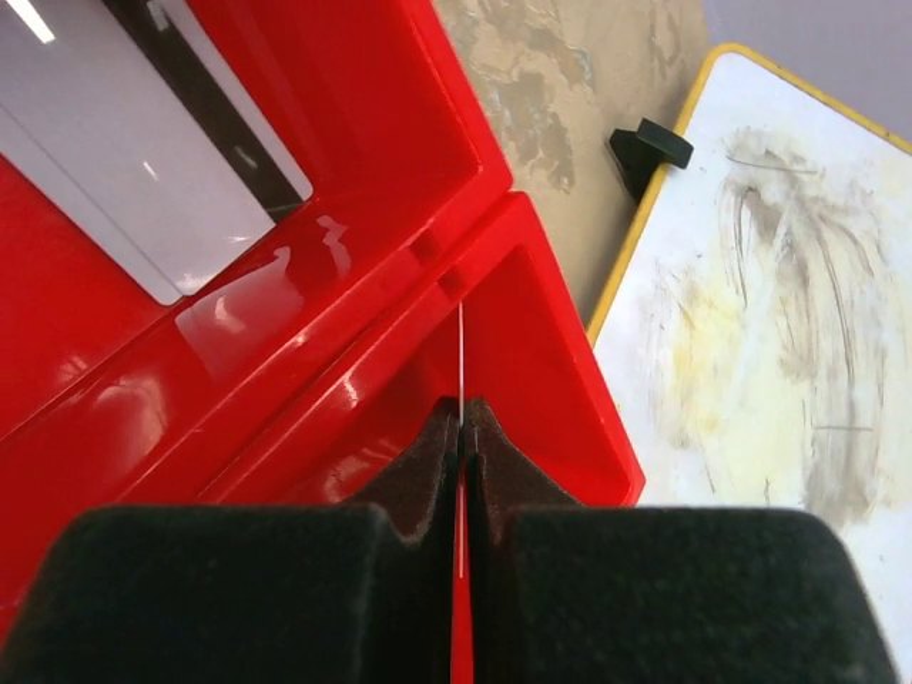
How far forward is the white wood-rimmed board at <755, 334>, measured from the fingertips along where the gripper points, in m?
0.098 m
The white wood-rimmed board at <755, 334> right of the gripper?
yes
